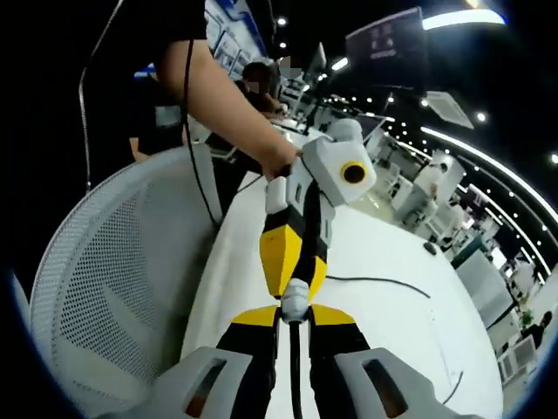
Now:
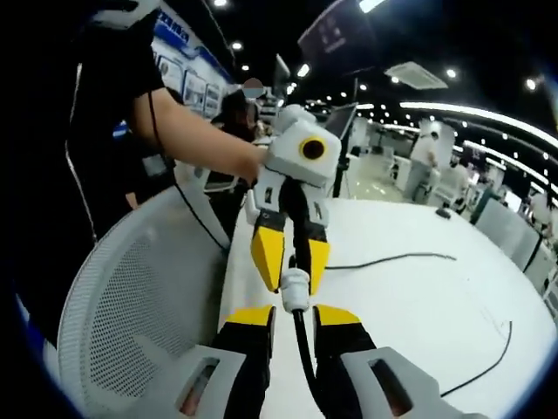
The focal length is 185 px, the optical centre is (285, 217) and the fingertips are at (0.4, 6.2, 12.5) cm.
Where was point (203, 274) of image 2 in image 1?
[189, 245]
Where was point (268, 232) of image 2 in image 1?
[291, 234]
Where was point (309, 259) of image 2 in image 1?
[311, 274]
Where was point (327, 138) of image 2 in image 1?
[369, 167]
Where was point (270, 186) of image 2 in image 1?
[300, 183]
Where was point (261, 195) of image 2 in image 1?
[292, 189]
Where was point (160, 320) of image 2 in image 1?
[136, 285]
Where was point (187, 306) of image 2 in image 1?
[165, 275]
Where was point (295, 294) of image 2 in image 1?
[296, 306]
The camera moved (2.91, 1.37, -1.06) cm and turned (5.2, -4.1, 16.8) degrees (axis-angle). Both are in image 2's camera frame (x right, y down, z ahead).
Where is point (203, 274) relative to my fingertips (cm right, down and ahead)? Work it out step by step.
In image 1: (189, 245)
Lens distortion: too large to triangulate
Depth by eye ≈ 28.6 cm
Right of the camera ≈ -14.2 cm
Down from the camera ≈ 9.9 cm
Offset = (right, down, depth) − fingertips = (-14.2, 9.9, 28.6) − (0.4, 6.2, 12.5) = (-14.6, 3.7, 16.1) cm
Between the fingers? no
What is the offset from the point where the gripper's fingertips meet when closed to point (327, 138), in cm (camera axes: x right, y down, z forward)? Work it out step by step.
In image 1: (369, 167)
Lens distortion: too large to triangulate
Depth by eye ≈ 17.8 cm
Right of the camera ≈ 4.4 cm
Down from the camera ≈ -8.2 cm
Offset = (right, down, depth) − fingertips = (4.4, -8.2, 17.8) − (0.4, 6.2, 12.5) = (4.0, -14.4, 5.3) cm
Between the fingers? no
